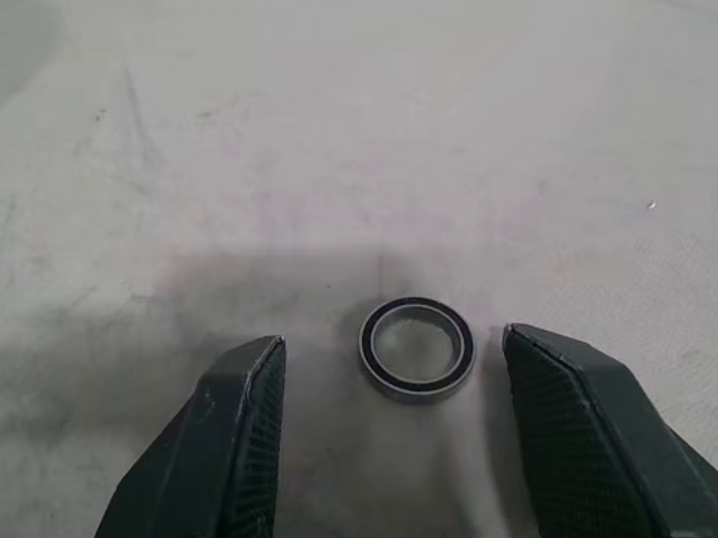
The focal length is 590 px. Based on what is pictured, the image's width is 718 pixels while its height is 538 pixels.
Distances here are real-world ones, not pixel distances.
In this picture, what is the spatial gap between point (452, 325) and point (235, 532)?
5.8 centimetres

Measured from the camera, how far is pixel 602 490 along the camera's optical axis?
0.067 meters

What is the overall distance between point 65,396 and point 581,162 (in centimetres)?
12.3

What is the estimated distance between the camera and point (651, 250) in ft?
0.413

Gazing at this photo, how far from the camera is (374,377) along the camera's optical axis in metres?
0.104

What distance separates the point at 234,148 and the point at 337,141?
0.084 ft

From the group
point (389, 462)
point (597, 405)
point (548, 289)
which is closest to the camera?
point (597, 405)

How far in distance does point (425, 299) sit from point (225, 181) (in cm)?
5.7

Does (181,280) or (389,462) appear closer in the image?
(389,462)

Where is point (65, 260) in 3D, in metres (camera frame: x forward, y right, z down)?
(0.124, -0.062, -0.002)

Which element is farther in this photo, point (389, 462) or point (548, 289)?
point (548, 289)

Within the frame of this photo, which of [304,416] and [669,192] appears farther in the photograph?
[669,192]

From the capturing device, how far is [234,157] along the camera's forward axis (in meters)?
0.145

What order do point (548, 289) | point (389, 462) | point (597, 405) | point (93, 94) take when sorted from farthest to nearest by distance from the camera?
point (93, 94) → point (548, 289) → point (389, 462) → point (597, 405)

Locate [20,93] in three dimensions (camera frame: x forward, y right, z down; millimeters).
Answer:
(162, -94, -49)

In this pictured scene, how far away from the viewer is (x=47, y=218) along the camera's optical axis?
13.2cm

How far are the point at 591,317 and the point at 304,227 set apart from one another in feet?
0.202

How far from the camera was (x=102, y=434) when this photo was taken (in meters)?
0.099

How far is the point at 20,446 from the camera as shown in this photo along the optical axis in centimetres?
9.7

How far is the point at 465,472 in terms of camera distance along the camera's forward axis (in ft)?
0.310

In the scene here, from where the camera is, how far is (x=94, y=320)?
114mm

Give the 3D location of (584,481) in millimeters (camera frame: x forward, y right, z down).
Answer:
(73, 28, 27)

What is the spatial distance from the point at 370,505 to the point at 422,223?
2.48 inches
